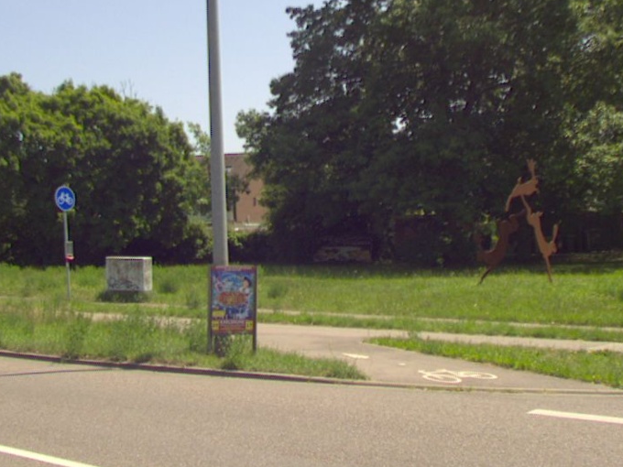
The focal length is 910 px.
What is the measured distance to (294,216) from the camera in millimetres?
52326

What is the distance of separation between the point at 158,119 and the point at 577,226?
890 inches

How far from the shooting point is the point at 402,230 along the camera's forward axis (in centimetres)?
5448

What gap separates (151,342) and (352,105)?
103ft

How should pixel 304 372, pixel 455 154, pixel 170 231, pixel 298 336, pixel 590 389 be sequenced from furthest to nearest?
1. pixel 170 231
2. pixel 455 154
3. pixel 298 336
4. pixel 304 372
5. pixel 590 389

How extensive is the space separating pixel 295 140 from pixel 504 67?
9.47m

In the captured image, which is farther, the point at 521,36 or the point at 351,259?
the point at 351,259

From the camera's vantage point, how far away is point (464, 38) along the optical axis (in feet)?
115

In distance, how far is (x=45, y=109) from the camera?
4772 centimetres

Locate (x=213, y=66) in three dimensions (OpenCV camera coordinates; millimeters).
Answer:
(-1300, -2132, 11907)

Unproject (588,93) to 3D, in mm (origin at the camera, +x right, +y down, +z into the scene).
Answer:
(13373, -6637, 46020)

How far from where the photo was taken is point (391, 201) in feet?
124

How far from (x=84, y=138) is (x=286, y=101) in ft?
36.4

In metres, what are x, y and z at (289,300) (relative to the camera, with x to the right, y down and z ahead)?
(-0.57, 1.64, 23.05)

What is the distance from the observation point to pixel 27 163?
1772 inches

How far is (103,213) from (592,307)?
32058 millimetres

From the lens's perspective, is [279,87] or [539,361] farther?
[279,87]

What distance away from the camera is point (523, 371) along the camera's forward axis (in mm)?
10941

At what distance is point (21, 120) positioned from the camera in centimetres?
4482

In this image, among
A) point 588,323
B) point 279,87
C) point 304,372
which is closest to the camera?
point 304,372

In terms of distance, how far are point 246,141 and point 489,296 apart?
25.2m

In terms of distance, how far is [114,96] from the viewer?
50821 millimetres

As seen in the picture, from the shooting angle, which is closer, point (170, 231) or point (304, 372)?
point (304, 372)
